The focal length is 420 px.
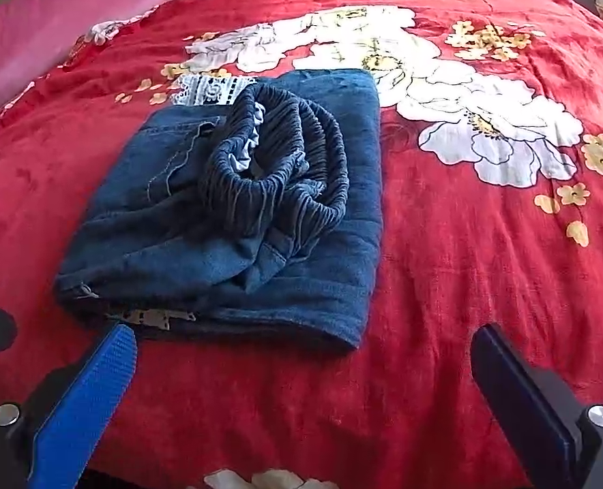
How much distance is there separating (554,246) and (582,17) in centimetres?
46.2

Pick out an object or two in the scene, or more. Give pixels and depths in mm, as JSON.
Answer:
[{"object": "bed", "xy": [546, 254], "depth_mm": 202}]

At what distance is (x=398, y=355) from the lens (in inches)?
7.53

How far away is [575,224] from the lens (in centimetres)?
20.7

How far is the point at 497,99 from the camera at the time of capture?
30.1 cm

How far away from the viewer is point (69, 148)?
0.381m

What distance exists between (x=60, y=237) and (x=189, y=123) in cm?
13.6

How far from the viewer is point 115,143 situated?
36.3 cm

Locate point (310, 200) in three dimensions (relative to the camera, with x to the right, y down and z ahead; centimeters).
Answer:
(0.4, -2.0, 18.9)

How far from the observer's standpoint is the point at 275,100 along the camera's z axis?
9.02 inches

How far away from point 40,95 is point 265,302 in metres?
0.516

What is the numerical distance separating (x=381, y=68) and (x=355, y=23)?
0.438ft

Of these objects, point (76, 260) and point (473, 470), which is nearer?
point (473, 470)

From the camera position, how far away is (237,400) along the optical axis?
0.200 m

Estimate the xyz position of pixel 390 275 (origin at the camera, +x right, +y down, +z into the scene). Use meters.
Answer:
(0.046, 0.016, 0.213)

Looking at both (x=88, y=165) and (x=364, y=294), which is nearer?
(x=364, y=294)

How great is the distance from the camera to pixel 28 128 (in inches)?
17.57
